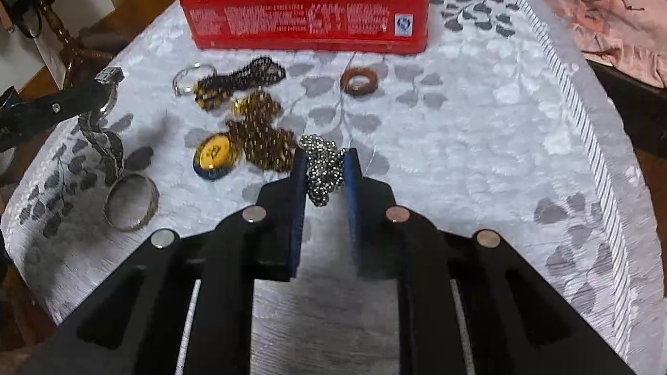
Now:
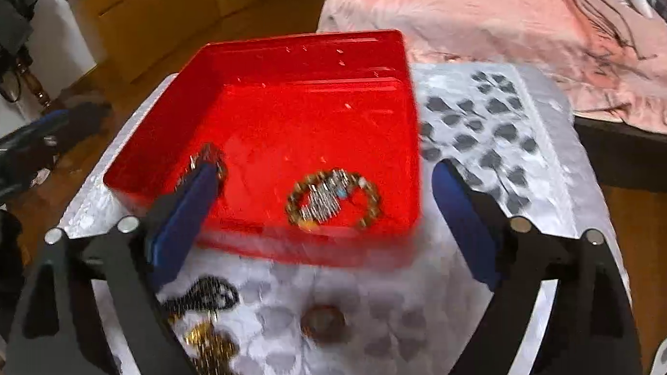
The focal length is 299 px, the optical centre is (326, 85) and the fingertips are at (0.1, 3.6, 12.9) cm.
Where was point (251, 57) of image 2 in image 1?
out of view
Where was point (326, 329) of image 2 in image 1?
[362, 88]
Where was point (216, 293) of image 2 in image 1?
[266, 71]
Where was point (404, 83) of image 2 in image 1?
out of view
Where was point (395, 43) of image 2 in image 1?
out of view
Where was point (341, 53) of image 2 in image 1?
out of view
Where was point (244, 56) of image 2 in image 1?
out of view
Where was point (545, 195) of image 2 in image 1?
[526, 30]
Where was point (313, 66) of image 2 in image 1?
out of view
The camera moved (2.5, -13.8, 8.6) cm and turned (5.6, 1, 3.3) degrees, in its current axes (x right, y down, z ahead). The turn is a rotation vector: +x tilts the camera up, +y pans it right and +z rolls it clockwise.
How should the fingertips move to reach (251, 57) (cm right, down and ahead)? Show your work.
Match in image 1: out of view, so can't triangulate
Estimated depth: about 36.3 cm
Right of the camera = (x - centre x) * depth / focal length = (251 - 326) * 36.3 / 299 = -9.1 cm
Down from the camera = (y - centre y) * depth / focal length = (57 - 85) * 36.3 / 299 = -3.4 cm
From the fingertips = (right, down, depth) - fingertips = (-9.1, -3.4, 36.3) - (0.1, 3.6, 12.9) = (-9.2, -7.0, 23.4) cm
Between the fingers? no
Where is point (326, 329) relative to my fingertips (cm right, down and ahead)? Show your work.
Match in image 1: (362, 88)
Lens distortion: too large to triangulate
Estimated depth: about 14.8 cm
Right of the camera: about 0.0 cm
Down from the camera: about 16.1 cm
From the fingertips = (right, down, depth) - fingertips = (0.0, 16.1, 14.8) - (0.1, 3.6, 12.9) = (-0.1, 12.5, 1.9) cm
Between the fingers? no
